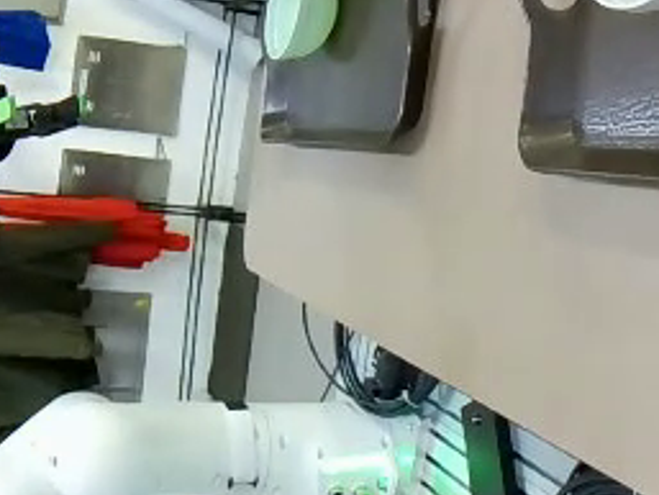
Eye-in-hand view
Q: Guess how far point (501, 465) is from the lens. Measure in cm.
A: approx. 82.0 centimeters
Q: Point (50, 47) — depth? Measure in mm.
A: approx. 4260 millimeters
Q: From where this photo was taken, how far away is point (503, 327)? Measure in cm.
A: approx. 59.1 centimeters
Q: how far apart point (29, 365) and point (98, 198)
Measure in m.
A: approx. 0.863 meters
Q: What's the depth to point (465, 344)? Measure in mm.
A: approx. 637 millimeters
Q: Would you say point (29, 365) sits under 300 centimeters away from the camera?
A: nope
